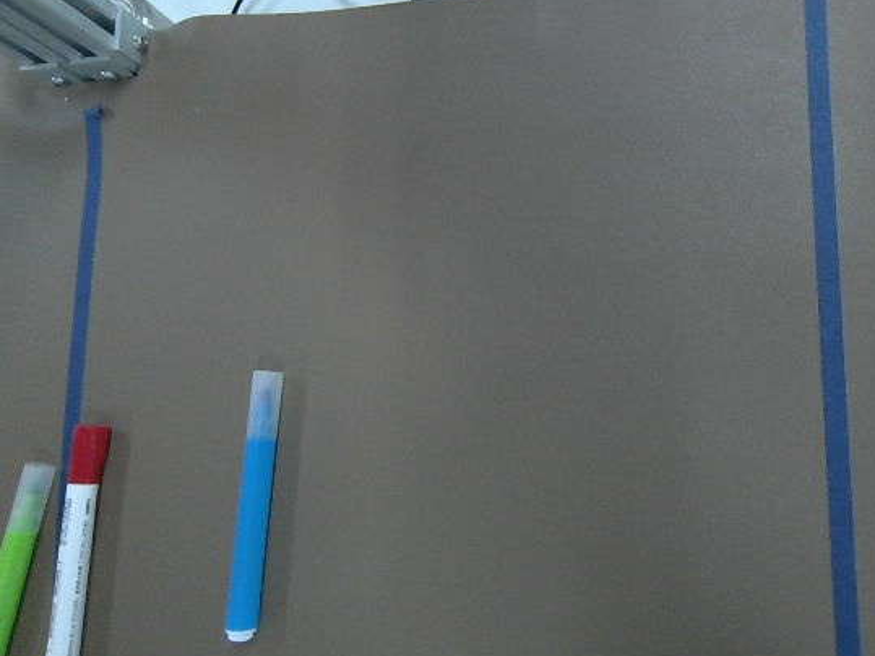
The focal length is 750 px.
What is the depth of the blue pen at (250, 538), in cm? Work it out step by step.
Real size ≈ 13.2 cm
Edges: (240, 642), (268, 372)
Size in the image = √((268 - 240)² + (642 - 372)²) = 271 px
Distance = focal length × real size / size in the image = 750 × 13.2 / 271 = 36.5 cm
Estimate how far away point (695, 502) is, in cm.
34.4
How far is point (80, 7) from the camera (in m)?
0.394
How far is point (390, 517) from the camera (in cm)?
37.2
